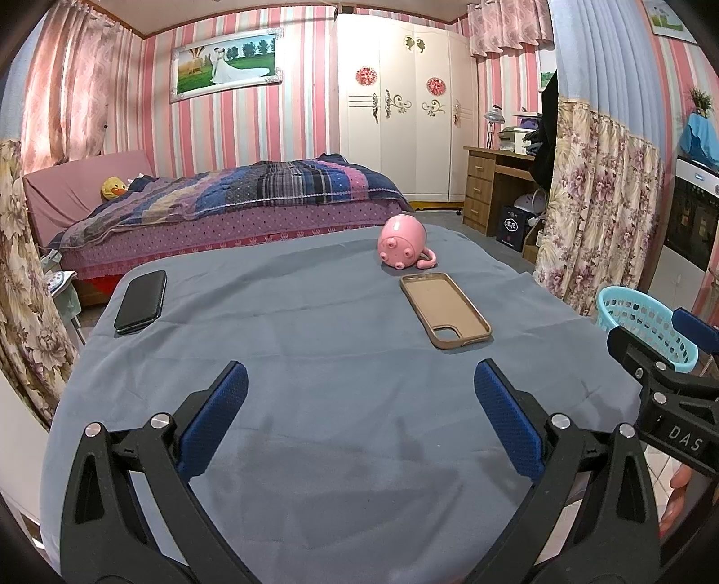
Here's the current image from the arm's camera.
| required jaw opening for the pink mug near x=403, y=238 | 0.085 m |
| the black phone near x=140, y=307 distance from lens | 0.314 m |
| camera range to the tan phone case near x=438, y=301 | 0.353 m |
